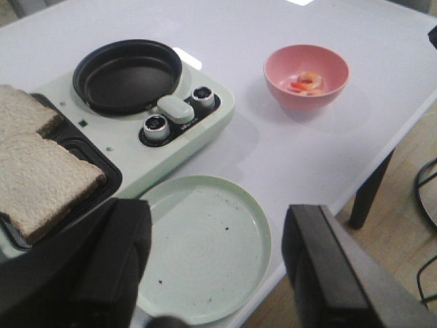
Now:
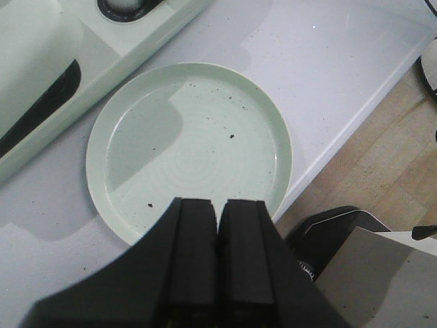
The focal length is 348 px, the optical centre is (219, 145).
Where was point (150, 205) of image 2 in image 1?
[160, 281]
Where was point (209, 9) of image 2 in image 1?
[214, 143]
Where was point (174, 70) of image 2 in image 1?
[186, 181]
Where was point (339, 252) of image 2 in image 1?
out of view
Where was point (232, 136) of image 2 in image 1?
[227, 228]
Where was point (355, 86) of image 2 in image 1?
[322, 194]
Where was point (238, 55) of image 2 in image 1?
[234, 172]
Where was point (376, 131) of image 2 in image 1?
[388, 268]
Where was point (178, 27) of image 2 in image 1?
[191, 152]
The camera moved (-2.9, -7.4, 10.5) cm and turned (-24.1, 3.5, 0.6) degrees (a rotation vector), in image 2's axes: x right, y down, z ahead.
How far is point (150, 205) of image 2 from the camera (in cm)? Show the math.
Same point in image 1: (160, 281)
Lens distortion: small
Corrected for the turn = (160, 281) rotated by (24.1, -3.5, -0.6) degrees = (143, 130)
Parallax in y = 130 - 205 = -75 px
Pixels from centre = 130 - 145 = -15 px
Depth = (focal length * move down - pixels from centre * move ahead) / parallax = (348 * (-7.4) - (-15) * 10.5) / (-75) = (-2575.2 - (-157.5)) / (-75) = -2417.7 / (-75) = 32.2 cm
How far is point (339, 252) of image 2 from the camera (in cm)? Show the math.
Same point in image 1: out of view, so can't triangulate
Depth ≈ 87.9 cm
